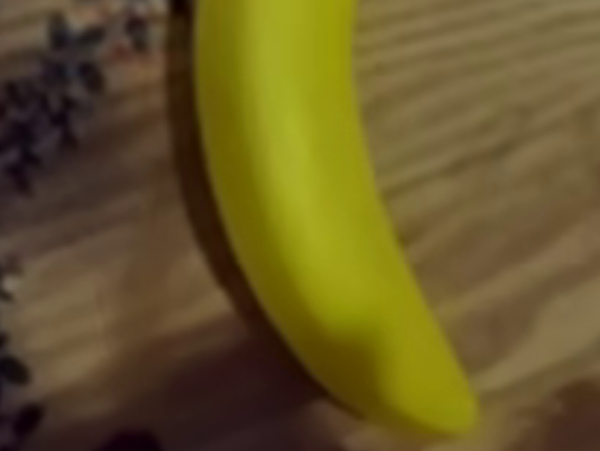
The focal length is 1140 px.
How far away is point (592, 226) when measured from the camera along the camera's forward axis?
27.7 centimetres

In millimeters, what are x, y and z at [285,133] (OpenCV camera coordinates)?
(-3, -18, 222)

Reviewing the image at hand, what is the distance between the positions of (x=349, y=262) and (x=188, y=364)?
52 millimetres

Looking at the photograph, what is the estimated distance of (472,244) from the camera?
271 millimetres

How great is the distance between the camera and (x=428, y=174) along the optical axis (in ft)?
0.882

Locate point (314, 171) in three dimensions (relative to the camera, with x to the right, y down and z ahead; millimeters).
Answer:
(3, -11, 224)

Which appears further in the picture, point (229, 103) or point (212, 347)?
point (212, 347)

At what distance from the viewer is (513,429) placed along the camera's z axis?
27.0cm

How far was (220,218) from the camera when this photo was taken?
259mm

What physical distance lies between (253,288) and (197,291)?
0.024m

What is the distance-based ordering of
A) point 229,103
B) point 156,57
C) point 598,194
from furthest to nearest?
point 598,194, point 156,57, point 229,103

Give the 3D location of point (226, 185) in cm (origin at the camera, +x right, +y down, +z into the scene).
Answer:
(-1.5, -0.8, 23.2)

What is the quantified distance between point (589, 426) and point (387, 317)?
75 mm

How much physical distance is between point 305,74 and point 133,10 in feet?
0.166

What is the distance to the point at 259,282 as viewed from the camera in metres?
0.236

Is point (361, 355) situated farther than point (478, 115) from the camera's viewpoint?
No

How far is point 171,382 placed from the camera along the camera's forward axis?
25.5 cm

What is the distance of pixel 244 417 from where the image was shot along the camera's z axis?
26.0cm

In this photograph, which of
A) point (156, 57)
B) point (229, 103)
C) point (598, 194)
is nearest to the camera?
point (229, 103)

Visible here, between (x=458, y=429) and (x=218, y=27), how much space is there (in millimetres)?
101

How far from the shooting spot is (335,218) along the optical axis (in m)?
0.226

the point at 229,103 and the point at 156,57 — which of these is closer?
the point at 229,103
